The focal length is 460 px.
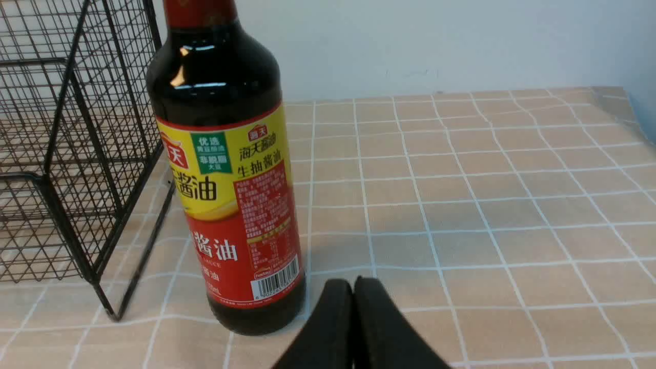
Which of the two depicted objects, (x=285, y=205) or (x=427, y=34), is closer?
(x=285, y=205)

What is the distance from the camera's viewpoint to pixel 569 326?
0.999 ft

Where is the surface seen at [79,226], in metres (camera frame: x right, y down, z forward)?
(-0.220, 0.028, 0.398)

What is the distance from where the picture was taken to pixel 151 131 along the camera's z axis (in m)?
0.496

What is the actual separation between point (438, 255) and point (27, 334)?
29.8 cm

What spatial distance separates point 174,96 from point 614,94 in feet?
1.832

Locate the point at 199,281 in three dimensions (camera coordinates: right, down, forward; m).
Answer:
(-0.104, 0.066, 0.349)

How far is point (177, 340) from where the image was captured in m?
0.309

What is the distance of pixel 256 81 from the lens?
0.657 ft

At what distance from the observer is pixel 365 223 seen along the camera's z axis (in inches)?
15.66

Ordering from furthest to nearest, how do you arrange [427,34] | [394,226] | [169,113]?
[427,34] → [394,226] → [169,113]

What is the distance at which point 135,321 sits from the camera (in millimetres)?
322

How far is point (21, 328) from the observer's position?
0.323 meters

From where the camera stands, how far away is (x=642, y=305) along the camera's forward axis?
1.033 feet

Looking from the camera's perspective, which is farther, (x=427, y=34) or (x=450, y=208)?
(x=427, y=34)

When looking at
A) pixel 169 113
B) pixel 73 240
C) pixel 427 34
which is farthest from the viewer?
pixel 427 34

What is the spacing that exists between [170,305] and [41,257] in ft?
0.429

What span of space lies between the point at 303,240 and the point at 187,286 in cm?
9.6

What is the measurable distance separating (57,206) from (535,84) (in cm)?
54.3

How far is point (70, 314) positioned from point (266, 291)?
16.4cm

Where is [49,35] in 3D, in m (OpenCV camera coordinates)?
(-0.319, -0.175, 0.517)

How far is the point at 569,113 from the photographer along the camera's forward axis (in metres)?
0.537

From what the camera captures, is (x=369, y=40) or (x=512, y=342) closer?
(x=512, y=342)
